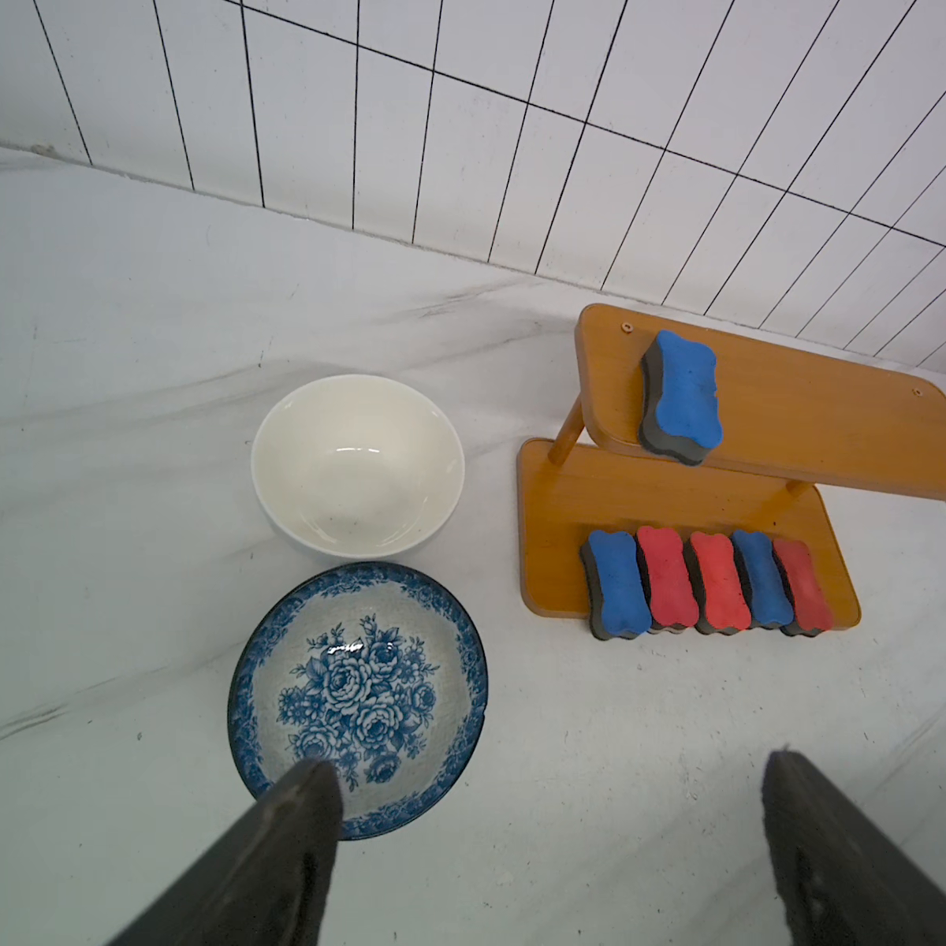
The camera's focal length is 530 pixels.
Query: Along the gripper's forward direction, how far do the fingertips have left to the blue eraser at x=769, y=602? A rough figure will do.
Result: approx. 0.24 metres
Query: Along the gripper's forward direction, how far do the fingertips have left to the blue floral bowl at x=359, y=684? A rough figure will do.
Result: approx. 0.15 metres
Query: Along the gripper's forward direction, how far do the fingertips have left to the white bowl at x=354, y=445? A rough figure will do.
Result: approx. 0.26 metres
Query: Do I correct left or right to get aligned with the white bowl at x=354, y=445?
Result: left
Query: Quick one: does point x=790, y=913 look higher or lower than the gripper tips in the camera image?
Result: lower
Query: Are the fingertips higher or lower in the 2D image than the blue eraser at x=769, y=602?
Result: lower
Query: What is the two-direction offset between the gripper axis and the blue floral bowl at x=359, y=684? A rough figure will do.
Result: 0.10 metres left, 0.14 metres down
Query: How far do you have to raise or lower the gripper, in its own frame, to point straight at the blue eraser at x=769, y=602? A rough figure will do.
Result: 0.16 metres down
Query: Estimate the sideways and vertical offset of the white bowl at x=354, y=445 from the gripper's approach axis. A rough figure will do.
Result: 0.12 metres left, 0.06 metres down
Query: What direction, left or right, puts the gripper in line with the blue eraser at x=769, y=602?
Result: right
